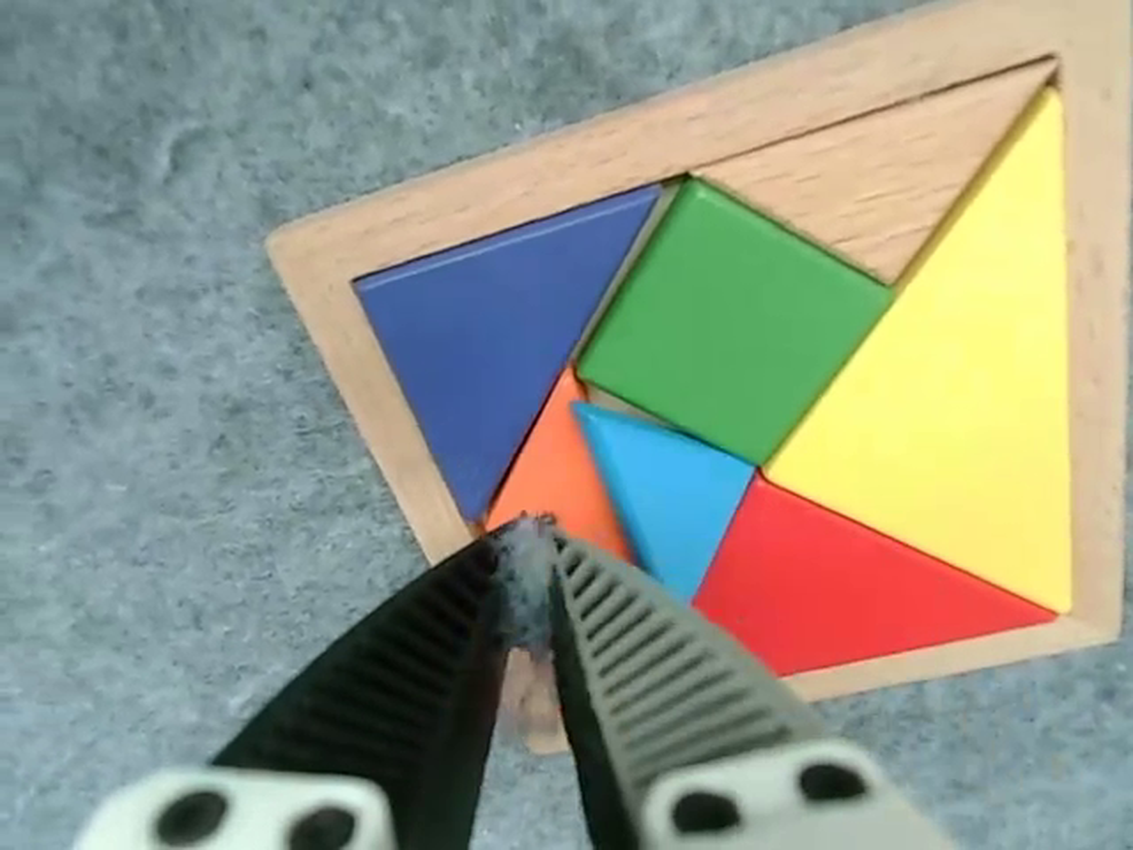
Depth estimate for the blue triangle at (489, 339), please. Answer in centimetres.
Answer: 12.5 centimetres
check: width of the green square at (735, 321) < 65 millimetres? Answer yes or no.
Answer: yes
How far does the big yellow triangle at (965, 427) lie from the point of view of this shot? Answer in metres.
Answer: 0.130 metres
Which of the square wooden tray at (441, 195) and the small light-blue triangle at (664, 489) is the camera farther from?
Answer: the small light-blue triangle
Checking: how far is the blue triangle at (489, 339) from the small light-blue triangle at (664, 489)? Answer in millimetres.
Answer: 40 millimetres
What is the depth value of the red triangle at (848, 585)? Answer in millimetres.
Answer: 147 millimetres
